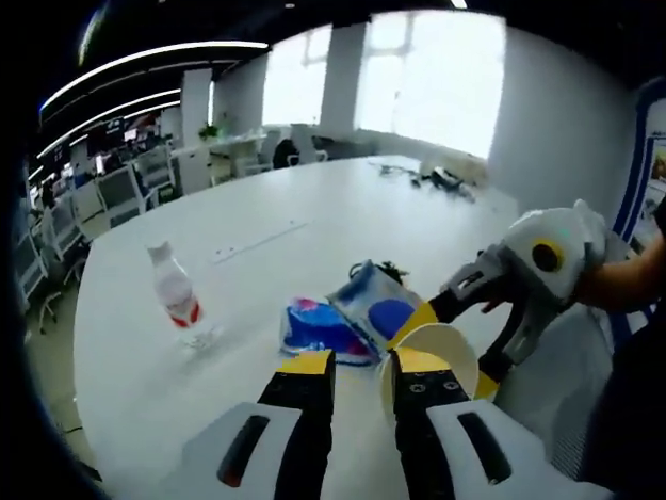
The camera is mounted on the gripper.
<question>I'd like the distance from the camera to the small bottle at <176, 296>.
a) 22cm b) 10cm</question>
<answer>a) 22cm</answer>
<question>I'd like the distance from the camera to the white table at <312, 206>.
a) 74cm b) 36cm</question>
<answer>a) 74cm</answer>
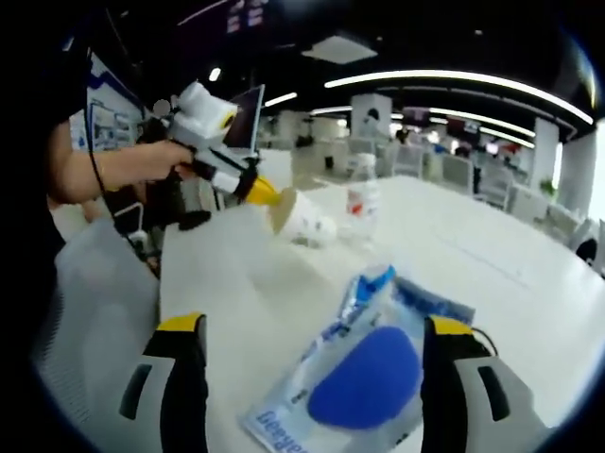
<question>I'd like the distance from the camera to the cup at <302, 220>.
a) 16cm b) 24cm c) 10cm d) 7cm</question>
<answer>b) 24cm</answer>
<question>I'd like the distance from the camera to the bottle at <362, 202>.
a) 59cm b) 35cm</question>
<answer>b) 35cm</answer>
